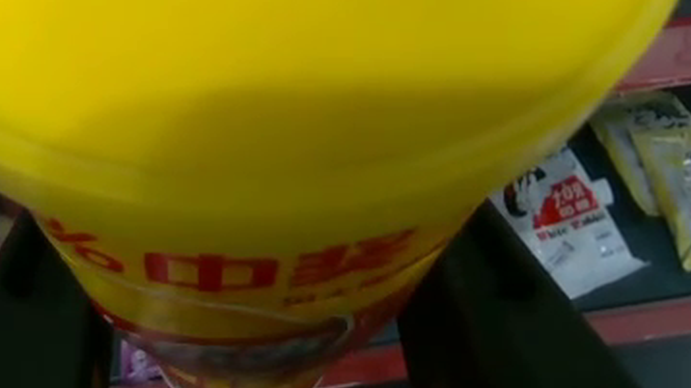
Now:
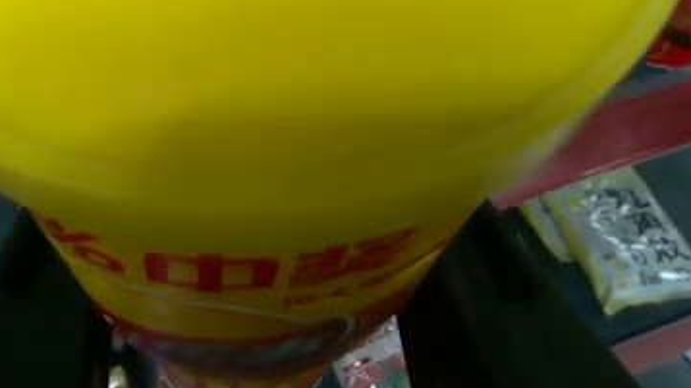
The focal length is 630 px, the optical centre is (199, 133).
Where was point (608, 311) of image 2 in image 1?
[687, 267]
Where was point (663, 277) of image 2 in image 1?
out of view
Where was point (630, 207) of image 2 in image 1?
out of view
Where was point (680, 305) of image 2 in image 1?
out of view
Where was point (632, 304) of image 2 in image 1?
out of view
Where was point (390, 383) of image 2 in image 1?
hidden
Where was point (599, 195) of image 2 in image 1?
out of view
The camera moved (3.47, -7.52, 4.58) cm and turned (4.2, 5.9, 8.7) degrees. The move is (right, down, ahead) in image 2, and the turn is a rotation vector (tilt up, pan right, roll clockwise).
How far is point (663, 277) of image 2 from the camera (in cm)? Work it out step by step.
Same point in image 1: out of view, so can't triangulate
Depth by eye ~ 69.5 cm
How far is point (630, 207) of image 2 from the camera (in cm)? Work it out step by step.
Same point in image 1: out of view, so can't triangulate
Depth by eye ~ 75.3 cm
